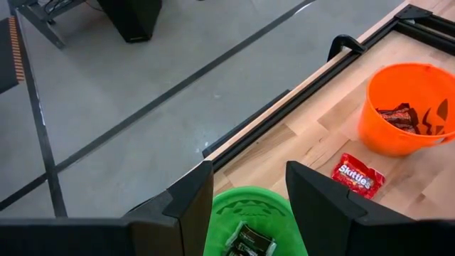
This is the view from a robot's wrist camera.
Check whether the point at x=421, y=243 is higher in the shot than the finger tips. no
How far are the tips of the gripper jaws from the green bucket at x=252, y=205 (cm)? 26.3 cm
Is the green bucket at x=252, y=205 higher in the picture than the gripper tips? no
